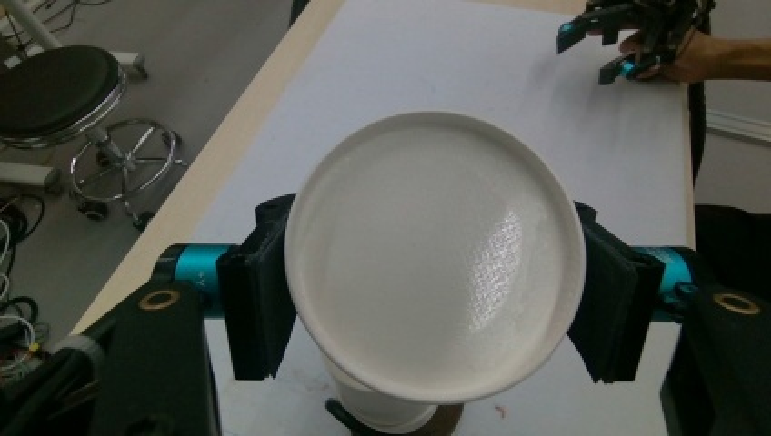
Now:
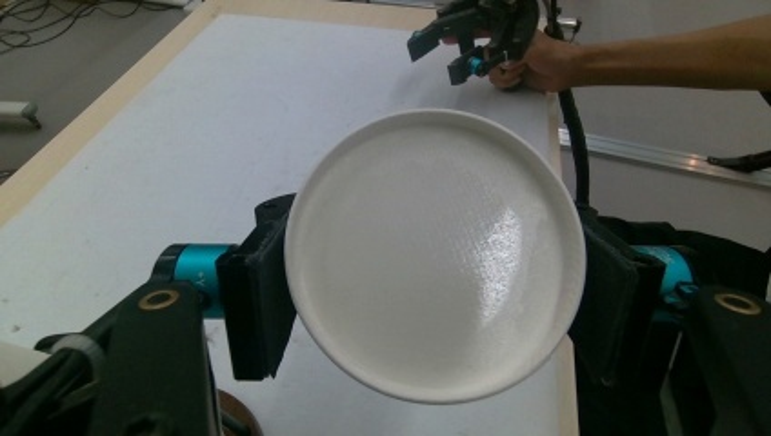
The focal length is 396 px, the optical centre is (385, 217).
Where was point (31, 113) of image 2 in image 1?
[140, 63]
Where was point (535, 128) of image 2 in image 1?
[668, 120]
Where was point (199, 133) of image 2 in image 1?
[359, 111]
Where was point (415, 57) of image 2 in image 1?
[561, 49]
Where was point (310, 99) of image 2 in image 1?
[453, 81]
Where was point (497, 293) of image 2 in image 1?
moved
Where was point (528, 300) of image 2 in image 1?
moved
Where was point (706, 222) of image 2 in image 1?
out of view
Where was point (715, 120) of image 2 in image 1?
out of view
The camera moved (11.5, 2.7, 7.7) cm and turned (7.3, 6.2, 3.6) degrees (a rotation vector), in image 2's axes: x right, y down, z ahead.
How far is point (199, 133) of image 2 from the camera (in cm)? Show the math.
In image 1: (359, 111)
Lens distortion: small
With the camera's turn undone = (359, 111) rotated by (-7.3, -6.2, -3.6) degrees = (312, 166)
Shift in x = 312 - 199 = 113 px
Pixels from centre = 312 - 385 = -73 px
Depth = (focal length * move right - pixels from centre * move ahead) / shift = (396 * 11.5 - (-73) * 7.7) / 113 = (4554 - (-562.1)) / 113 = 5116.1 / 113 = 45.3 cm
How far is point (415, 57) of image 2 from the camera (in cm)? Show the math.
In image 1: (561, 49)
Lens distortion: small
With the camera's turn undone = (561, 49) rotated by (-7.3, -6.2, -3.6) degrees = (497, 103)
Shift in x = 497 - 415 = 82 px
Pixels from centre = 497 - 385 = 112 px
Depth = (focal length * move right - pixels from centre * move ahead) / shift = (396 * 11.5 - 112 * 7.7) / 82 = (4554 - 862.4) / 82 = 3691.6 / 82 = 45.0 cm
